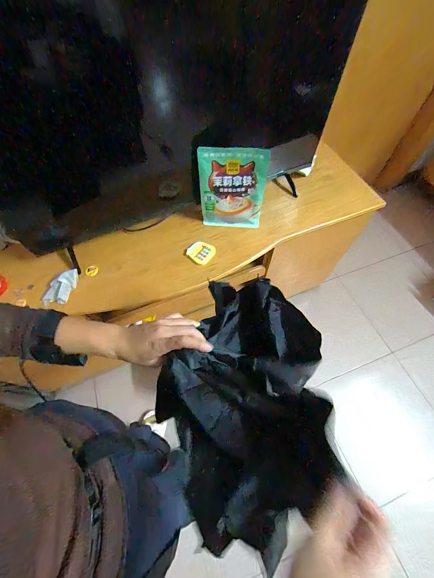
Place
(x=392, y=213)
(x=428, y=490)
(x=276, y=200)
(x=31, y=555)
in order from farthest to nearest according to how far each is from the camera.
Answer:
1. (x=392, y=213)
2. (x=428, y=490)
3. (x=276, y=200)
4. (x=31, y=555)

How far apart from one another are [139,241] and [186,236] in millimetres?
158

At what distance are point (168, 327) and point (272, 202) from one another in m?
0.734

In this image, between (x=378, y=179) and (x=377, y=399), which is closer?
(x=377, y=399)

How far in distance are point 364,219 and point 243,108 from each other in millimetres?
606

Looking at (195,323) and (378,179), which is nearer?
(195,323)

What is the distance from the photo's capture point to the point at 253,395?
0.364 m

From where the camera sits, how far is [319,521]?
237 mm

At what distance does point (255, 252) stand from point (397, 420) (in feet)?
3.932

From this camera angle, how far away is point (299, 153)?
852 millimetres

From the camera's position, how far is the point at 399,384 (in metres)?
1.299

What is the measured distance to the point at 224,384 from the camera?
368mm

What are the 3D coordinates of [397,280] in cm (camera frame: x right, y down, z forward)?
(111.9, -5.3, 156.3)

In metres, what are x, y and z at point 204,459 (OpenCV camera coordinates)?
(-0.017, 0.238, 0.351)

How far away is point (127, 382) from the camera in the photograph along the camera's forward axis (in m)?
1.366

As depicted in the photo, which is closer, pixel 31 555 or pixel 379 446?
pixel 31 555

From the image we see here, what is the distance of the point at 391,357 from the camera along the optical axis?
1.336 m

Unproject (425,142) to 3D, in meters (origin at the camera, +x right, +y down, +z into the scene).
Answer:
(1.361, -0.960, 1.647)

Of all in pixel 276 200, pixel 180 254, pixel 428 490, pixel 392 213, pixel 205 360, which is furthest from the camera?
pixel 392 213

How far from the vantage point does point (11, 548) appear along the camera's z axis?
9.33 inches

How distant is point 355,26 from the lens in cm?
50.4

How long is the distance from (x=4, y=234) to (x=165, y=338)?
71.3 cm

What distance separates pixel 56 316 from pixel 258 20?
50.9cm
